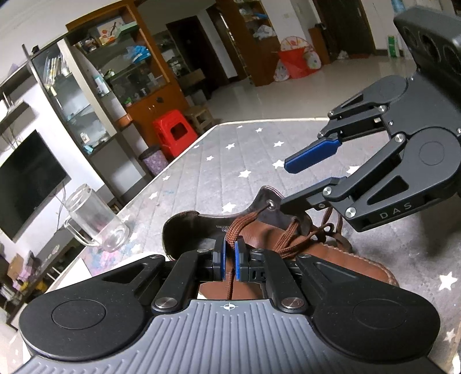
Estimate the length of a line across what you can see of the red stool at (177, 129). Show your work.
Physical size ~ 36.2 cm
Edges: (160, 142), (188, 122)
Size in the image = sqrt((188 - 160)**2 + (142 - 122)**2) = 34 px
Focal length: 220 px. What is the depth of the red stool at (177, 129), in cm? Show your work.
Distance = focal length * physical size / size in the image = 220 * 36.2 / 34 = 234.2 cm
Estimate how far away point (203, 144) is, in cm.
57.8
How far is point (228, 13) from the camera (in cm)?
271.4
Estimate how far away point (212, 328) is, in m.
0.049
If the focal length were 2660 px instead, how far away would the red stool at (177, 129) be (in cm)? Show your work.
Distance = focal length * physical size / size in the image = 2660 * 36.2 / 34 = 2832.1 cm
